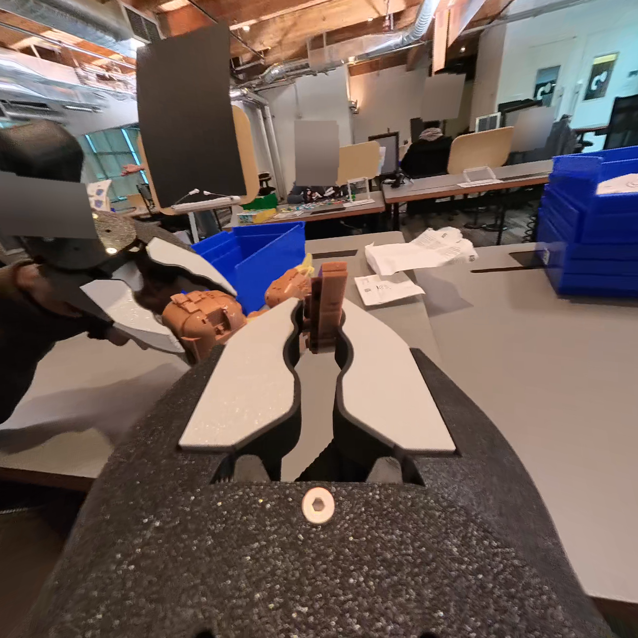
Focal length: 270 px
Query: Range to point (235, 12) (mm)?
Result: That's 4274mm.
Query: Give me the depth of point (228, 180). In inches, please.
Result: I'd estimate 29.3in.
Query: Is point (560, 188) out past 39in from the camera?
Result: no
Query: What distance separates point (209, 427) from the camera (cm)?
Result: Roughly 6.7cm from the viewpoint.
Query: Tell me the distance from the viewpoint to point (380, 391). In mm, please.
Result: Somewhere near 79mm.
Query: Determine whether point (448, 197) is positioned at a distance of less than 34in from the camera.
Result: no
